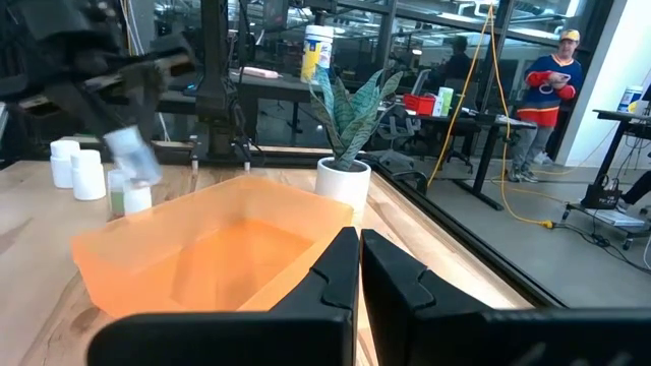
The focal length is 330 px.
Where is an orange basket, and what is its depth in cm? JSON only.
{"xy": [214, 253], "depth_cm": 40.5}
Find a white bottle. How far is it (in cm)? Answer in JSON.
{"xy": [64, 147], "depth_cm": 51.5}
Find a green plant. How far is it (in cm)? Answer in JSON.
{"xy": [347, 112], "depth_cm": 55.0}
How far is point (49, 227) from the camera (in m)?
0.425
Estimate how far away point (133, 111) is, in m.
0.326
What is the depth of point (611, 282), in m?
2.061
